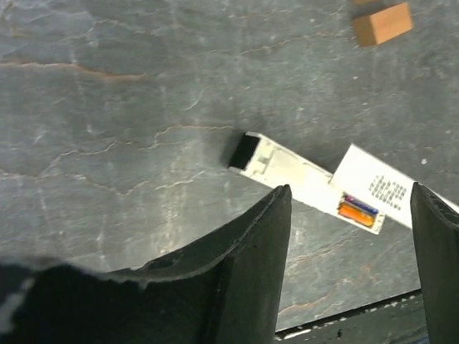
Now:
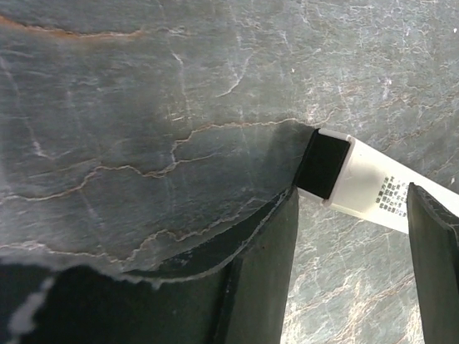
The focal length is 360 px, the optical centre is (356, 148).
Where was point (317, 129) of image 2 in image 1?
[244, 132]
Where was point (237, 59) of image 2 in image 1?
[196, 90]
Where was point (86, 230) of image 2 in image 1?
[106, 174]
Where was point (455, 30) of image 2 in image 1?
[355, 77]
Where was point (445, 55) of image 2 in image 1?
[347, 93]
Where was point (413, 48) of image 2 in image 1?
[319, 88]
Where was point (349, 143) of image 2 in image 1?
[260, 140]
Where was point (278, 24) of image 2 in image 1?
[221, 72]
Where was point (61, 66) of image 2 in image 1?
[104, 90]
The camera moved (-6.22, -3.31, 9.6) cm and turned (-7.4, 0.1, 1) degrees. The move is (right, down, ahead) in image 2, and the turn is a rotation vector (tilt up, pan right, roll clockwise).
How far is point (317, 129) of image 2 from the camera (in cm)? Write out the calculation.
In image 1: (244, 132)
Lens distortion: small
Corrected for the turn = (244, 132) rotated by (7.4, -0.1, -1) degrees = (241, 87)
Disparity in x = 241 - 317 = -76 px
Pixels from centre = 241 - 356 = -115 px
Depth = (focal length * move right - pixels from centre * move ahead) / disparity = (360 * (-6.22) - (-115) * 9.6) / (-76) = (-2239.2 - (-1104)) / (-76) = -1135.2 / (-76) = 14.9 cm
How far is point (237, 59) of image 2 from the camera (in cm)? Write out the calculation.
In image 1: (196, 90)
Lens distortion: small
Corrected for the turn = (196, 90) rotated by (7.4, -0.1, -1) degrees = (189, 44)
Disparity in x = 189 - 237 = -48 px
Pixels from centre = 189 - 356 = -167 px
Depth = (focal length * move right - pixels from centre * move ahead) / disparity = (360 * (-6.22) - (-167) * 9.6) / (-48) = (-2239.2 - (-1603.2)) / (-48) = -636 / (-48) = 13.2 cm
